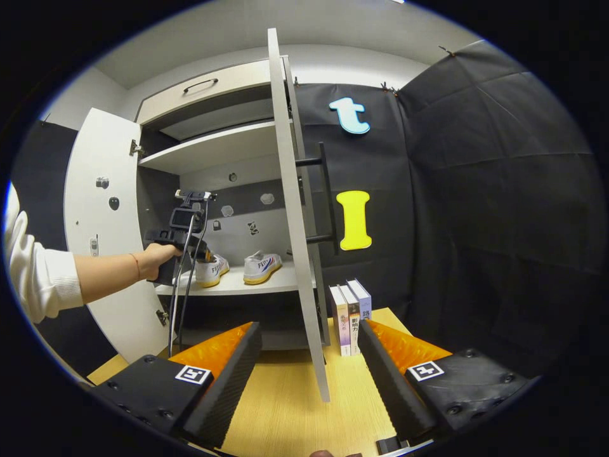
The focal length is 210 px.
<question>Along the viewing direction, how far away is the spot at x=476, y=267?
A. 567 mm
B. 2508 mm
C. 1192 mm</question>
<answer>A.</answer>
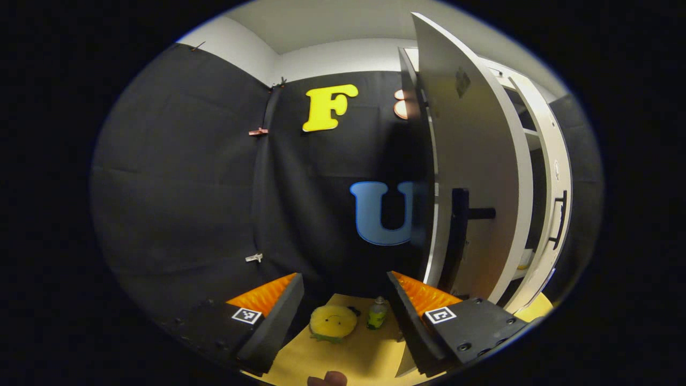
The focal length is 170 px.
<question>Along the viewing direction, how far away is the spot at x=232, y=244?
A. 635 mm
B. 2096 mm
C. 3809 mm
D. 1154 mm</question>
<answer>A.</answer>
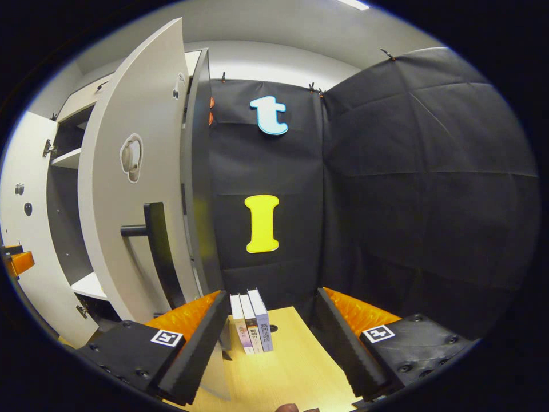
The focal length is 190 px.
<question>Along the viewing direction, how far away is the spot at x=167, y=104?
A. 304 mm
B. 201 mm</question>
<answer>B.</answer>
